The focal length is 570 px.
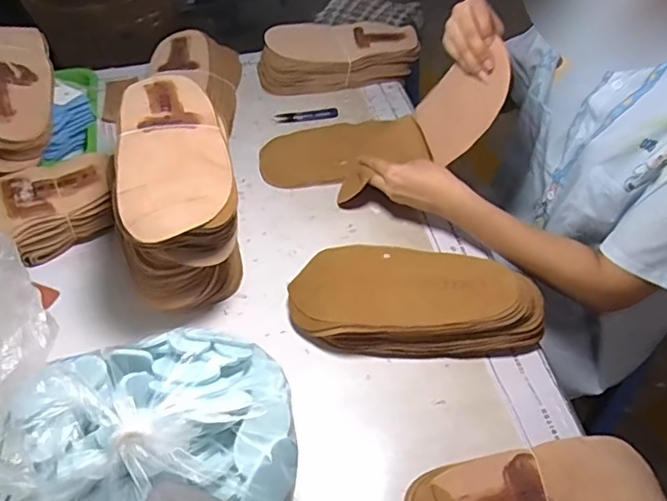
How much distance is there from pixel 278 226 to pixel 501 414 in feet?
1.24

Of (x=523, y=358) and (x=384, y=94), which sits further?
(x=384, y=94)

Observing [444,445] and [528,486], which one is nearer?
[528,486]

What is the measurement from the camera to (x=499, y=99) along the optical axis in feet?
2.33

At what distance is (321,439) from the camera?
1.948 feet

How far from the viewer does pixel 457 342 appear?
639 mm

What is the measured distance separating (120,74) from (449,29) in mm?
612

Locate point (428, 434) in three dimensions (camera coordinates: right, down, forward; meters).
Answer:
(0.098, 0.190, 0.584)

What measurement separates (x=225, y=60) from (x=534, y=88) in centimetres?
52.7

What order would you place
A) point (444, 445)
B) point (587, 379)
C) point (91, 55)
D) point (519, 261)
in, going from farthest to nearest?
point (91, 55) → point (587, 379) → point (519, 261) → point (444, 445)

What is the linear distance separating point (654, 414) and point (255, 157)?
3.898 feet

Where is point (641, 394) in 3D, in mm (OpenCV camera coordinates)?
(784, 367, 1443)

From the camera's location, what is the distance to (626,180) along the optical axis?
2.166 ft

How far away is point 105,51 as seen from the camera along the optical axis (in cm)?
239.7

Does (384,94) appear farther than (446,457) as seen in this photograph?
Yes

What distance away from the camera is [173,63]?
3.159 feet

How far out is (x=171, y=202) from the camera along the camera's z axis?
0.58 metres

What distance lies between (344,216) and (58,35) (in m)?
2.06

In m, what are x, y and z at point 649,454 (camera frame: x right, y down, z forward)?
(0.742, 0.479, 1.331)

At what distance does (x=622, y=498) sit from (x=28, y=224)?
28.18 inches

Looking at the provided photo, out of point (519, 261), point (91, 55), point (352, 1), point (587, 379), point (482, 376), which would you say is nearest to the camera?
point (482, 376)

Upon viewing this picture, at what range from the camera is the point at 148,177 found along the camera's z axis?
0.60 m

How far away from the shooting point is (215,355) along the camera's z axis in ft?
1.47
